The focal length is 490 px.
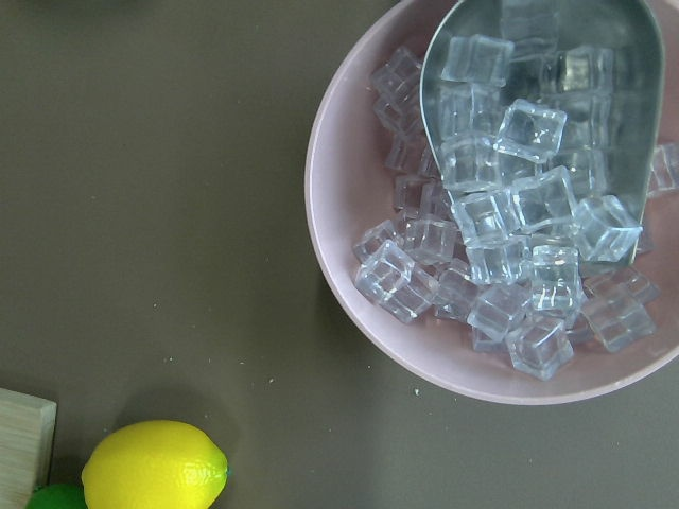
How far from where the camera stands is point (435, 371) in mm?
234

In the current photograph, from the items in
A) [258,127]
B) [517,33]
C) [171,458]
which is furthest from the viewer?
[258,127]

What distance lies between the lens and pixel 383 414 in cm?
33.2

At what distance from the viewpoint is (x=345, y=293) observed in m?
0.24

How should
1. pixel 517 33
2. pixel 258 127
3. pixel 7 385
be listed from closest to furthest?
pixel 517 33, pixel 258 127, pixel 7 385

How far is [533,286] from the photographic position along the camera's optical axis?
23.3 cm

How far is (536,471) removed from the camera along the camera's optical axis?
321mm

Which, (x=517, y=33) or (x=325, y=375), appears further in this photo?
(x=325, y=375)

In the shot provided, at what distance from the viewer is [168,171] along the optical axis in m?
0.35

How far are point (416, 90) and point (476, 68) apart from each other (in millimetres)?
37

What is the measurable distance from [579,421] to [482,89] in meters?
0.22

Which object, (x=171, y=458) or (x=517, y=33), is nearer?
(x=517, y=33)

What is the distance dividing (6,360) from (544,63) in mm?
408

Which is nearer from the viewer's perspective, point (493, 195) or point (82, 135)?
point (493, 195)

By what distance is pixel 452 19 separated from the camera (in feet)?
0.70

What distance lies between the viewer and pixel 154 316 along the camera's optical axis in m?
0.35

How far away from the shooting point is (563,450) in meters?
0.32

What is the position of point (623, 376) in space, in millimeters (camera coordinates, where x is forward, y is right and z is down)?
(220, 127, 56)

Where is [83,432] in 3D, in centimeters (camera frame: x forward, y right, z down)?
(36.0, -19.0, 13.2)

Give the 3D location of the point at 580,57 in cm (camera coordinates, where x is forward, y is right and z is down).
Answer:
(22.2, 10.9, -8.9)

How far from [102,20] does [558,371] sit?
372 mm

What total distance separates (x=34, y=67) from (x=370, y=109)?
25.9 centimetres

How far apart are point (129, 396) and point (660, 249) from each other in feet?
1.16
